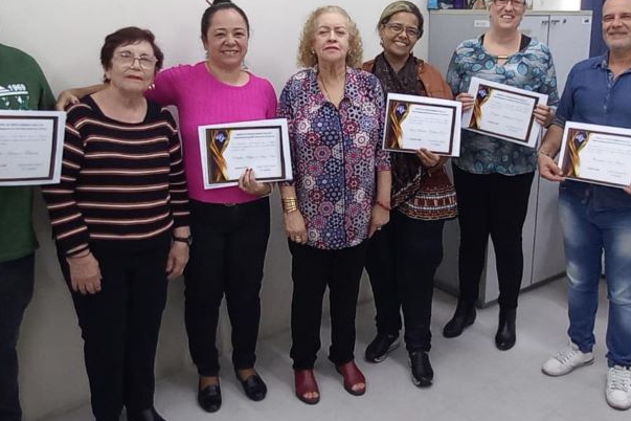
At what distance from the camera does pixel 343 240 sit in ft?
7.14

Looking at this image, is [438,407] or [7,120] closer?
[7,120]

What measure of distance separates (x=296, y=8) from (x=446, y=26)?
90cm

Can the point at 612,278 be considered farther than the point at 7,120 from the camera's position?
Yes

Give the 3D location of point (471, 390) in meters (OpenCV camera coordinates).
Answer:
(0.62, 0.72, 2.55)

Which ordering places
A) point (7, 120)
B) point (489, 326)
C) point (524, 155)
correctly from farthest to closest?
point (489, 326), point (524, 155), point (7, 120)

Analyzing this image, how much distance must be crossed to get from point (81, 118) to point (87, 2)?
531 mm

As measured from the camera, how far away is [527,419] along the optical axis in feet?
7.77

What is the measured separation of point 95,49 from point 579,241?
6.38 feet

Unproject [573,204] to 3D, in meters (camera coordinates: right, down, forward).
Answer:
(0.98, -0.02, 2.43)

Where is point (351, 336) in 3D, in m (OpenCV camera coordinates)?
(0.14, 0.50, 2.50)

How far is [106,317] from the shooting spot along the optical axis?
1964mm

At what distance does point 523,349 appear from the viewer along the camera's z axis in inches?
113

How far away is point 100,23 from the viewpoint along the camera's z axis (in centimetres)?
211

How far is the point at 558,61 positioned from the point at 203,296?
2.13m

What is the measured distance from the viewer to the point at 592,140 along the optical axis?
7.19ft

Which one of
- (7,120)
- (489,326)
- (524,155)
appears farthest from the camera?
(489,326)

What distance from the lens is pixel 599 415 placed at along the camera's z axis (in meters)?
2.40

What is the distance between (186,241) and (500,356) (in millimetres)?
1536

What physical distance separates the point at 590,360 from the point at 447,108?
130 centimetres

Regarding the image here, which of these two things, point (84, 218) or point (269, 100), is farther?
point (269, 100)

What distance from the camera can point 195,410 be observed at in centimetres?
240

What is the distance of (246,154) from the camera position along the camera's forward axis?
2.01 meters
